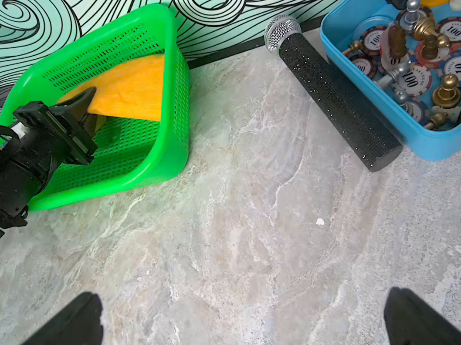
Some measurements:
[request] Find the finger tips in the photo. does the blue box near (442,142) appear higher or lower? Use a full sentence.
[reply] In the photo, the blue box near (442,142) appears higher than the finger tips.
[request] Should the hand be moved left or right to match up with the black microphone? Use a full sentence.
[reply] The black microphone lies to the gripper's right.
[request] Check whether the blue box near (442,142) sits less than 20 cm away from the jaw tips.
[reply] no
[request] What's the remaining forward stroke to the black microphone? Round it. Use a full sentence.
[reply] Depth-wise, along the approach, the black microphone lies in front of the fingers by 24 cm.
